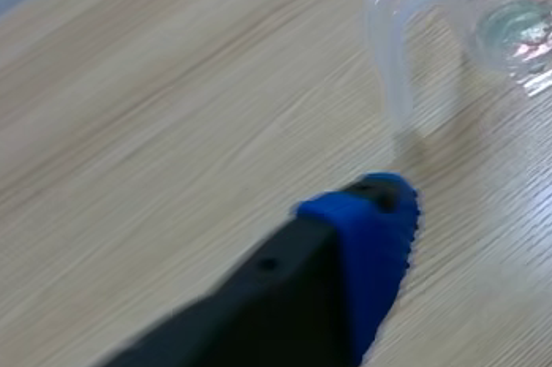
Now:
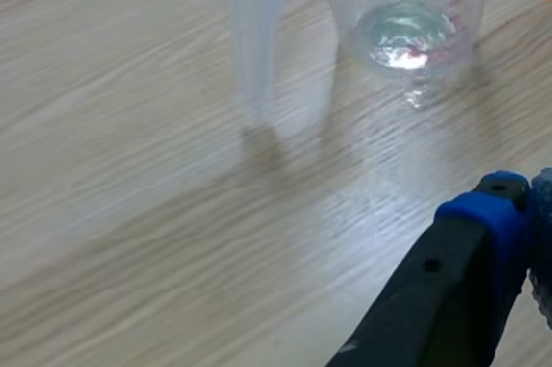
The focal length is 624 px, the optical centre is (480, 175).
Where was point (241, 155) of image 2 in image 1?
[395, 154]
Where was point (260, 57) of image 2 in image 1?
[396, 75]
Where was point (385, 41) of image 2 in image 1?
[499, 41]
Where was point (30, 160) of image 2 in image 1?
[253, 176]
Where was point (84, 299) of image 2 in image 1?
hidden
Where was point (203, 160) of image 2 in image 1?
[368, 161]
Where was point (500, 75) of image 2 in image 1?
out of view
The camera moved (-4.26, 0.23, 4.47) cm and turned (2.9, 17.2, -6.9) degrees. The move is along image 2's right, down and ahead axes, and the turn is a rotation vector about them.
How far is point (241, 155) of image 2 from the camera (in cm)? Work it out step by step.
Same point in image 1: (395, 154)
Lens distortion: small
With the camera's turn undone = (395, 154) rotated by (-2.9, -17.2, 6.9) degrees = (192, 162)
Shift in x = 192 - 241 = -49 px
Pixels from centre = 192 - 480 = -288 px
Depth = (focal length · move right - pixels from centre · move ahead) / shift = (624 · (-4.26) - (-288) · 4.47) / (-49) = (-2658.24 - (-1287.36)) / (-49) = -1370.88 / (-49) = 28.0 cm
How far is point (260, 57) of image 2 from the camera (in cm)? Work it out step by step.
Same point in image 1: (396, 75)
Lens distortion: small
With the camera's turn undone = (396, 75) rotated by (-2.9, -17.2, 6.9) degrees = (205, 78)
Shift in x = 205 - 260 = -55 px
Pixels from centre = 205 - 480 = -275 px
Depth = (focal length · move right - pixels from centre · move ahead) / shift = (624 · (-4.26) - (-275) · 4.47) / (-55) = (-2658.24 - (-1229.25)) / (-55) = -1428.99 / (-55) = 26.0 cm
